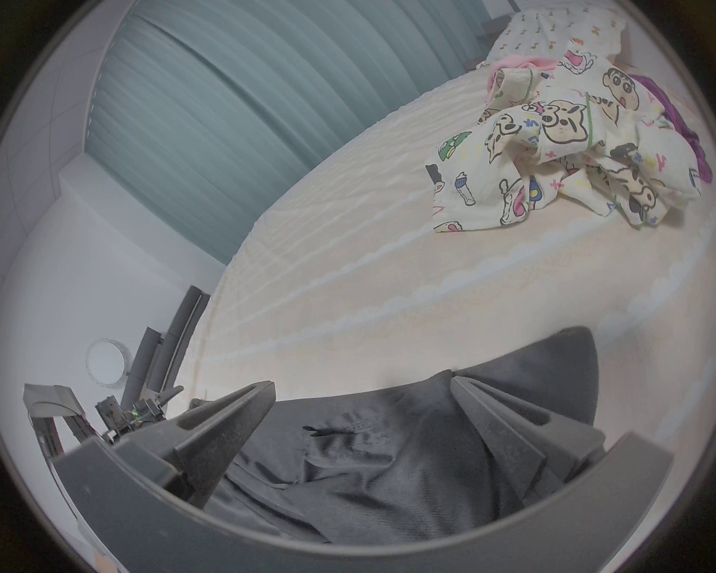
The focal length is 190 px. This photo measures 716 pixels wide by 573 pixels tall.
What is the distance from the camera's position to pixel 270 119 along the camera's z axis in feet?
3.386

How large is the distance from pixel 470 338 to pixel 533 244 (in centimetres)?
9.0

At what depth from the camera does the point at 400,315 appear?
16.2 cm

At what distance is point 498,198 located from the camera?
0.131 metres

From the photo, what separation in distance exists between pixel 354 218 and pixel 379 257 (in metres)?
0.125

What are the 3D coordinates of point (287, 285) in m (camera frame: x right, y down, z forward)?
(-0.123, -0.002, 0.330)

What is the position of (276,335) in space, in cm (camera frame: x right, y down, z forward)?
(-11.8, 7.1, 26.7)

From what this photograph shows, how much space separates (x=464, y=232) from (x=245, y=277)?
0.603 metres

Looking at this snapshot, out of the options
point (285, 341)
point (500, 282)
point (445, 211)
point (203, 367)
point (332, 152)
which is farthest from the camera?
point (332, 152)

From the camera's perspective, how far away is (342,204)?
0.380 metres

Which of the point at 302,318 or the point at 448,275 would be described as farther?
the point at 302,318

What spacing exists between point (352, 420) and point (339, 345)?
0.238ft

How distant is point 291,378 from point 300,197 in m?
0.700

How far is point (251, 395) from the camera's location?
68 mm

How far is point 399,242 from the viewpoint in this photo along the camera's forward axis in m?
0.211

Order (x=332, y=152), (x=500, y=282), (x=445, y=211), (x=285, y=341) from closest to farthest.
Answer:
(x=500, y=282)
(x=445, y=211)
(x=285, y=341)
(x=332, y=152)

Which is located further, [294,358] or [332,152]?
[332,152]

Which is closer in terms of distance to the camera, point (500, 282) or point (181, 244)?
point (500, 282)

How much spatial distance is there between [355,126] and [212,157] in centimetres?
124.1

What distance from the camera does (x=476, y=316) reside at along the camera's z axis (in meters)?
0.121

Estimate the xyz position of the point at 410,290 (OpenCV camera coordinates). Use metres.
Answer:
(0.048, 0.004, 0.168)

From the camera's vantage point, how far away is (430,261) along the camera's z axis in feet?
0.561

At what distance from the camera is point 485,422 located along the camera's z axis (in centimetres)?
5.8
